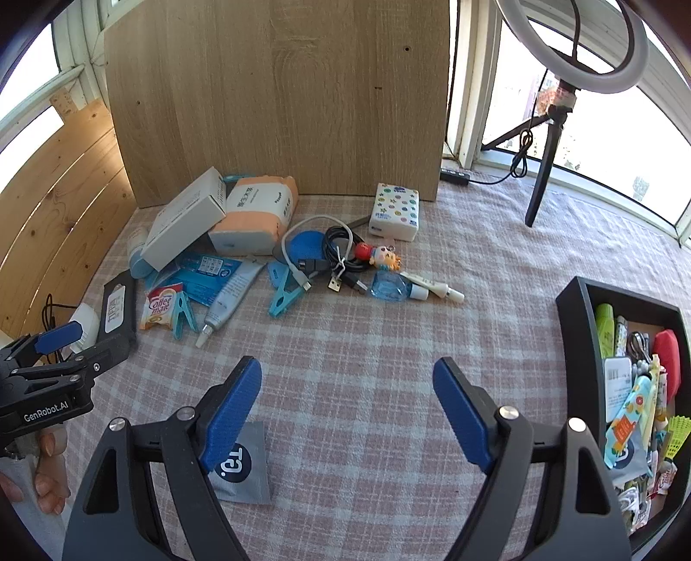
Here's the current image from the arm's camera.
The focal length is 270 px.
the wooden board near (277,95) depth estimate ... 23.7 centimetres
Euclidean the grey sachet near (242,468)–the dotted tissue pack near (395,212) ... 27.8 centimetres
the dotted tissue pack near (395,212) range from camera ... 26.8 centimetres
additional distance the surface at (176,190) beyond the grey sachet near (242,468) ... 17.5 centimetres
